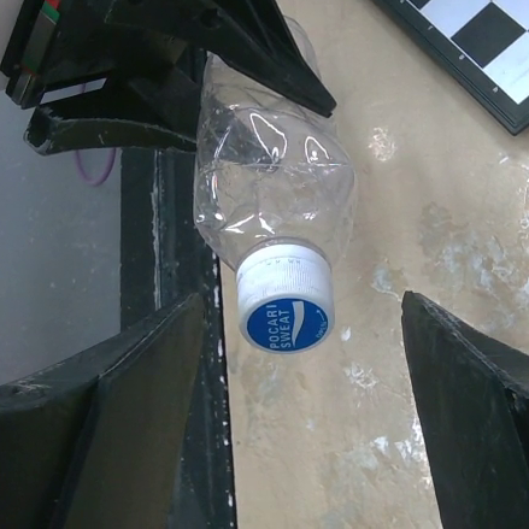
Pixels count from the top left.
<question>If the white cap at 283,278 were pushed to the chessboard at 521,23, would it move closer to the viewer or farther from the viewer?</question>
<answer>farther</answer>
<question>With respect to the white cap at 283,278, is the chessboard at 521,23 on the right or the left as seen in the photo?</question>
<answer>right</answer>
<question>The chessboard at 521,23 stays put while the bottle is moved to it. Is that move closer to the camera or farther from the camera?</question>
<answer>farther</answer>
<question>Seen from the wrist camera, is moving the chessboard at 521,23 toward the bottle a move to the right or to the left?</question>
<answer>left</answer>
